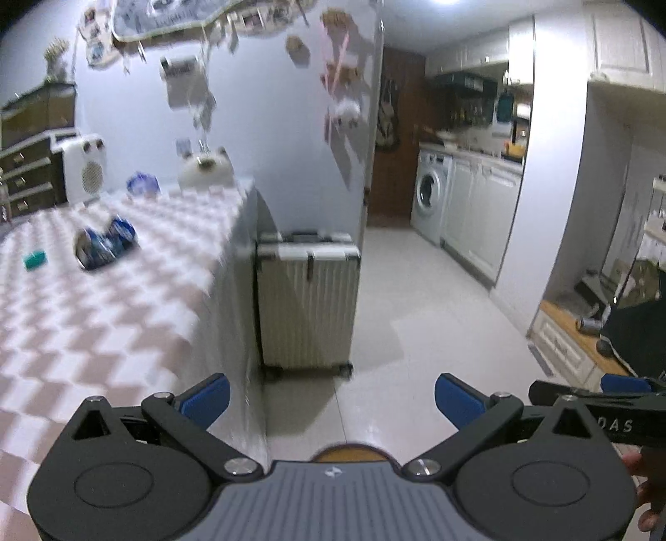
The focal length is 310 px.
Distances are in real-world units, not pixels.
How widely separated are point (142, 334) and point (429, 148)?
9.907 ft

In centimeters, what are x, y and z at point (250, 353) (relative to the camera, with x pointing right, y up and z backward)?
(-22.8, -13.8, -83.9)

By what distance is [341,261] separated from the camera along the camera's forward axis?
0.999 m

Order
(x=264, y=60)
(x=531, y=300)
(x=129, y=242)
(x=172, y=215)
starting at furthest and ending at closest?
(x=531, y=300)
(x=264, y=60)
(x=172, y=215)
(x=129, y=242)

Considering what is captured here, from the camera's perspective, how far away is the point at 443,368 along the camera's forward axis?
1351mm

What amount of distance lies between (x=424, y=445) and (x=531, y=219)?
1.390 m

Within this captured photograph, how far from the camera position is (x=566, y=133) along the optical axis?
3.538 feet

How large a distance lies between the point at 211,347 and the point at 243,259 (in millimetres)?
385

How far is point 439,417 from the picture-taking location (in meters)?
1.101

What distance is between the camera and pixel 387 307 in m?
1.782

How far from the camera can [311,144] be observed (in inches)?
39.26

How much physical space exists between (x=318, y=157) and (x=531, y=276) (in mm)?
1353

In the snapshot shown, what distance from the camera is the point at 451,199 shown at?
238.5cm

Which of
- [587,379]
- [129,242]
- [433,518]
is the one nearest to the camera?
[433,518]

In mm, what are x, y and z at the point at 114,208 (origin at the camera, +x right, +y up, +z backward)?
(-586, 258, -657)

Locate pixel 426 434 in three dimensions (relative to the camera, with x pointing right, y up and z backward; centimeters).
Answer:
(34.6, -47.8, -103.5)

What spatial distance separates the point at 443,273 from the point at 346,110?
5.348ft

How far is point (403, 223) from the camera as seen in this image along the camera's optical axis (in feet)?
10.741

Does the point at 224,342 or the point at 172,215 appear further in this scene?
the point at 172,215

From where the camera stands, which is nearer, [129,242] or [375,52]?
[129,242]

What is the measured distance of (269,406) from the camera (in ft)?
3.633

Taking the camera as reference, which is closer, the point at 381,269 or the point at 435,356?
the point at 435,356

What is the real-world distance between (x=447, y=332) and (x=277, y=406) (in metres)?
0.986
